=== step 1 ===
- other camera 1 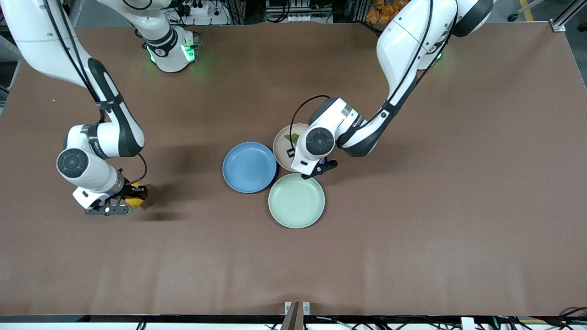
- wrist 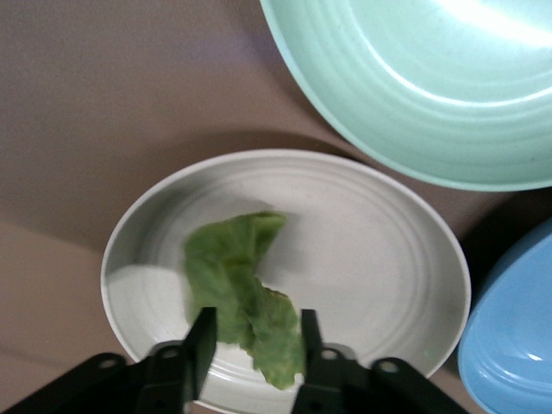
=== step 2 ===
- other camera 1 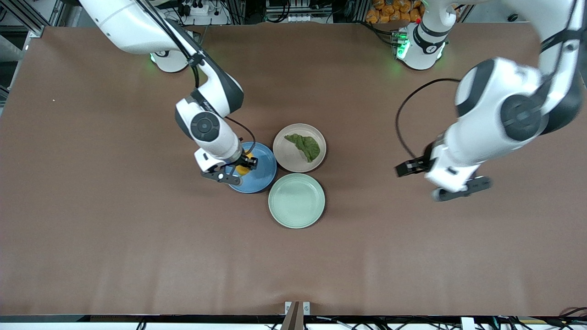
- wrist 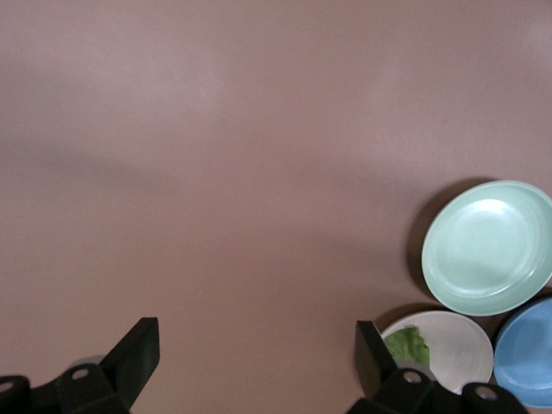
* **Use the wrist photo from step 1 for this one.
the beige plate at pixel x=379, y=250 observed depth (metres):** 0.176
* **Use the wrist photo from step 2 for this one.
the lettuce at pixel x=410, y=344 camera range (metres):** 0.502
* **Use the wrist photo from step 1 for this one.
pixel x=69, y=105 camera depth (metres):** 0.156
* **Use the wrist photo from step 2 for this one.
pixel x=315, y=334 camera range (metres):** 0.513
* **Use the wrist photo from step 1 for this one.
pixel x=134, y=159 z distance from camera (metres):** 0.168
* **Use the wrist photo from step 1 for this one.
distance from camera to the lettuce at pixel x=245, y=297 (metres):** 0.169
